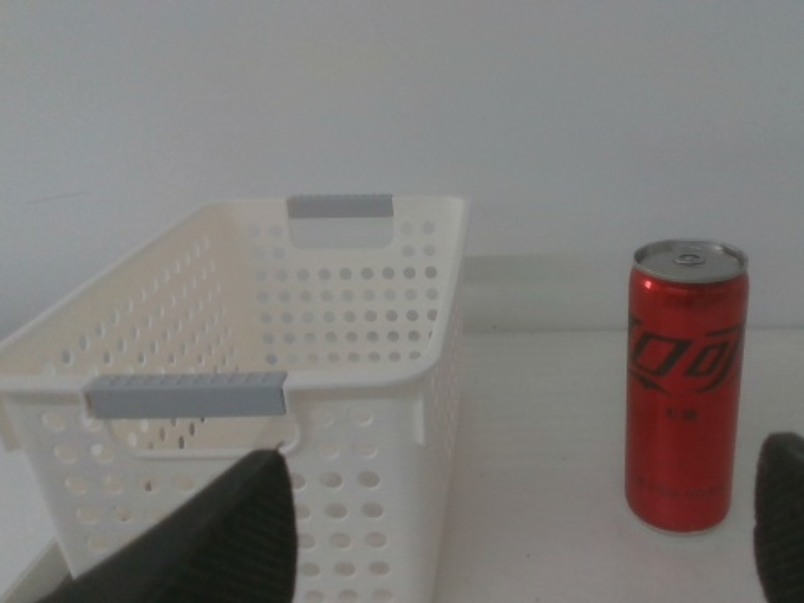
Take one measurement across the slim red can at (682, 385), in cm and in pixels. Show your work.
Real span ≈ 5.3 cm
Opposite edges: (627, 384), (740, 387)
Span in pixels = √((740 − 627)² + (387 − 384)²) = 113 px
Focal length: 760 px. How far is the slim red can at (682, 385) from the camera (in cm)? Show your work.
Distance from the camera = focal length × real span ÷ span in pixels = 760 × 5.3 ÷ 113 = 35.6 cm
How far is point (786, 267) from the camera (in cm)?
62.6
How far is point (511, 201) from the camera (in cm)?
61.2
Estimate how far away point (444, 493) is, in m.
0.436
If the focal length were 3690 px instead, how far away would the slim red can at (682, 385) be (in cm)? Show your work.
Distance from the camera = focal length × real span ÷ span in pixels = 3690 × 5.3 ÷ 113 = 173.1 cm
